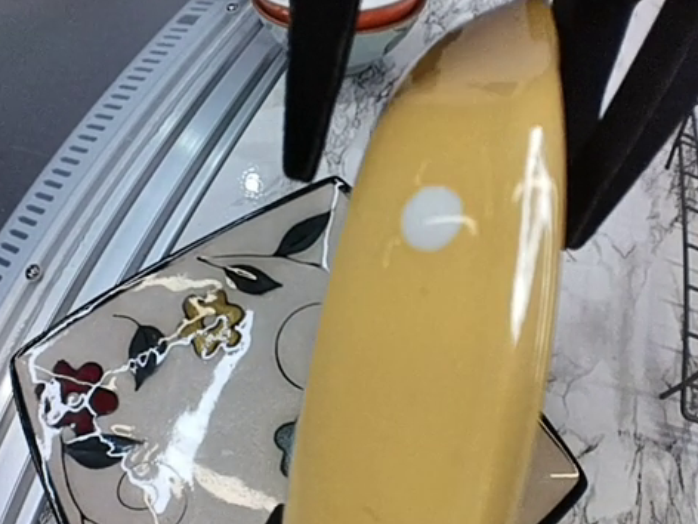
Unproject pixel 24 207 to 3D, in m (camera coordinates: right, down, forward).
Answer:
(-0.219, -0.037, 0.296)

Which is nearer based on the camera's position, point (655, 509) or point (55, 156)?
point (655, 509)

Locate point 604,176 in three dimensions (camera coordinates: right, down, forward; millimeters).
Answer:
(42, -14, 77)

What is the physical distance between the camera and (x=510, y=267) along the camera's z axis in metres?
0.045

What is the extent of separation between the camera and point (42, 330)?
25.3 centimetres

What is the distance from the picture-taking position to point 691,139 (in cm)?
33.5

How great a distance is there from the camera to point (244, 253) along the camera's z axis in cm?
26.0

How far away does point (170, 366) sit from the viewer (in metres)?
0.234

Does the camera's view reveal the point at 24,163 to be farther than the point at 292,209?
Yes

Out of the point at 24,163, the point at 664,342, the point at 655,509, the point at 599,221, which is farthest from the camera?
the point at 24,163

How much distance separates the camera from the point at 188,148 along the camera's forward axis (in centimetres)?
31.9

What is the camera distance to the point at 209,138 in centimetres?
32.4

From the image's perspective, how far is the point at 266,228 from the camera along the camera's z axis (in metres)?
0.266

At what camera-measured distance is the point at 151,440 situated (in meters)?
0.216

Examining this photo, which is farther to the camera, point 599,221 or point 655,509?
point 655,509

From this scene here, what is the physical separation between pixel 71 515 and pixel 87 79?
1.074 ft

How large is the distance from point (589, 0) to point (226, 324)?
0.684 feet

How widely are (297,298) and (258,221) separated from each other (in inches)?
1.87

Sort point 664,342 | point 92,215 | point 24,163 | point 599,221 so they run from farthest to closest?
point 24,163 > point 92,215 > point 664,342 > point 599,221

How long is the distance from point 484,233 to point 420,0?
12.00 inches

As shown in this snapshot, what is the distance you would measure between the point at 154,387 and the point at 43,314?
0.093 metres

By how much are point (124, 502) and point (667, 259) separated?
0.333 m

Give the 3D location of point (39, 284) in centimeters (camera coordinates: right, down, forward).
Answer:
(-18.6, 1.3, 26.7)
